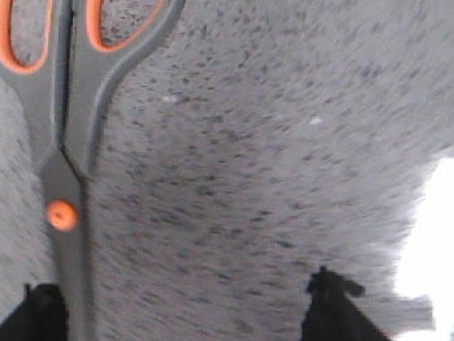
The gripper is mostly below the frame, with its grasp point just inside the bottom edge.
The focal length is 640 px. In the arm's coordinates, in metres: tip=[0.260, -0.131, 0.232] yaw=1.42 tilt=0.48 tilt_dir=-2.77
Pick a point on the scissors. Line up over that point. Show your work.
Scissors: pixel (65, 90)
Where the gripper would land: (256, 262)
Gap right in the picture ~ -0.077 m
Gap up in the picture ~ 0.061 m
Picture right, in the arm's axes = (cos(yaw), sin(yaw)) = (cos(1.42), sin(1.42)) = (0.150, 0.989)
Picture up, in the arm's axes = (-sin(yaw), cos(yaw)) = (-0.989, 0.150)
Move = gap right * picture right + gap up * picture up = -0.077 * (0.150, 0.989) + 0.061 * (-0.989, 0.150) = (-0.072, -0.067) m
New position = tip + move = (0.260, -0.131) + (-0.072, -0.067) = (0.188, -0.198) m
Length of the move = sqrt((-0.072)**2 + (-0.067)**2) = 0.098 m
Lined up already (within 0.02 m)? 0.098 >= 0.02, so no
